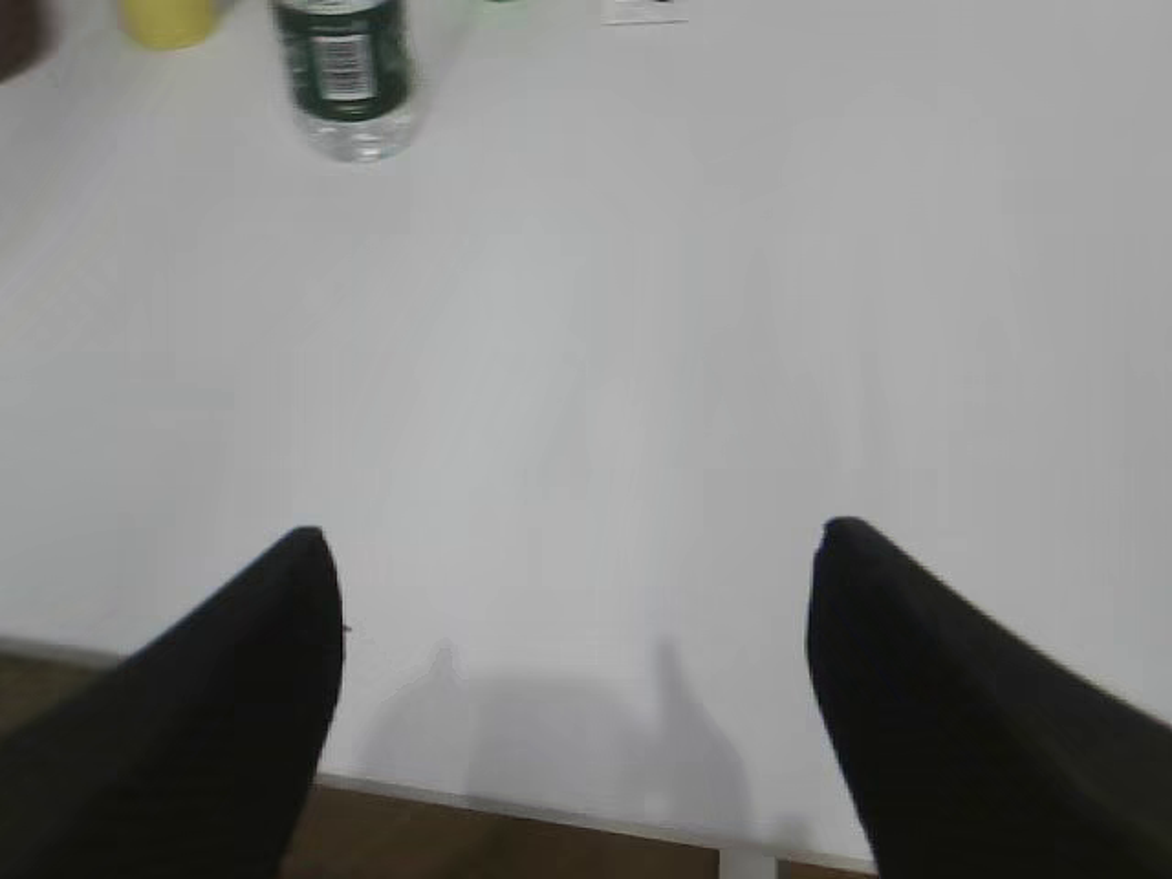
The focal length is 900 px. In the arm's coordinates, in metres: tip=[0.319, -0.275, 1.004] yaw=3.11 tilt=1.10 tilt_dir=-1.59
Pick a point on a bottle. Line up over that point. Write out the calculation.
Bottle: at (348, 59)
Going straight down, the gripper lands at: (587, 862)
Offset right in the image ≈ -0.095 m
Offset up in the image ≈ 0.302 m
Image right, in the arm's axes = (cos(yaw), sin(yaw)) = (cos(3.11), sin(3.11)) = (-1.000, 0.032)
Image up, in the arm's axes = (-sin(yaw), cos(yaw)) = (-0.032, -1.000)
Move = offset right · image right + offset up · image up = -0.095 · (-1.000, 0.032) + 0.302 · (-0.032, -1.000) = (0.085, -0.305) m
Target = tip + move = (0.319, -0.275) + (0.085, -0.305) = (0.404, -0.580) m
Distance to move = √(0.085² + (-0.305)²) = 0.317 m
Lined up already (within 0.02 m)? 0.317 ≥ 0.02, so no
